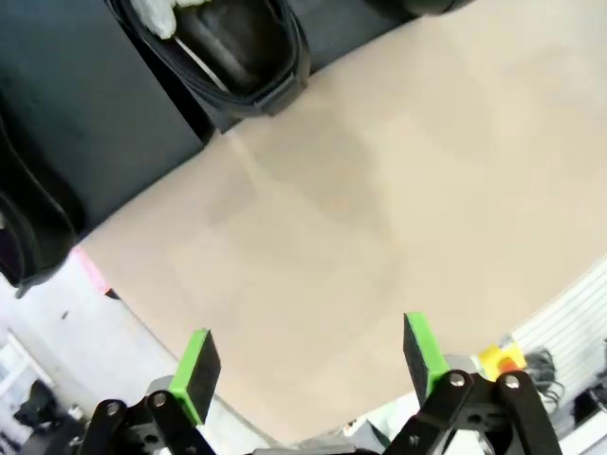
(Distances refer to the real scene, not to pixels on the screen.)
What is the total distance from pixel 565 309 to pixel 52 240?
0.780 m

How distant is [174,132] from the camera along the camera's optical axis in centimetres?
24.4

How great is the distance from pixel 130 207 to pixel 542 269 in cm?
48.2

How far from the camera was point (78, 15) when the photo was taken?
0.180 metres

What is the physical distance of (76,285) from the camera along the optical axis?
1.447 metres

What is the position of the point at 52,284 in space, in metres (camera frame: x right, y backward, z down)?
(-1.330, -1.457, 0.271)

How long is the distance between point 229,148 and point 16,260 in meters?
0.218

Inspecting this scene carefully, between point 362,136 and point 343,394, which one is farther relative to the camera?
point 343,394

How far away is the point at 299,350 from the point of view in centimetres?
38.9

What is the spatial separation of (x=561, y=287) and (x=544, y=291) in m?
0.031

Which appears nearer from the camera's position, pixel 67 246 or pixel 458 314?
pixel 67 246

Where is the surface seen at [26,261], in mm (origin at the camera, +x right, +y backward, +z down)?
(-198, -186, 20)

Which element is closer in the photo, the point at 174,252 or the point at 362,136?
the point at 362,136

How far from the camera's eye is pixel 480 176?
315 mm

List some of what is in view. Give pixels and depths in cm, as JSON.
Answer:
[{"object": "shoe", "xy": [232, 39], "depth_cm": 18.5}, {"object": "stand", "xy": [96, 124], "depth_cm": 23.1}]

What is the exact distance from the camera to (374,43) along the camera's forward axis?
0.276m

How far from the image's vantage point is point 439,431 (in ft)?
0.242

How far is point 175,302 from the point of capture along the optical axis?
1.223 ft
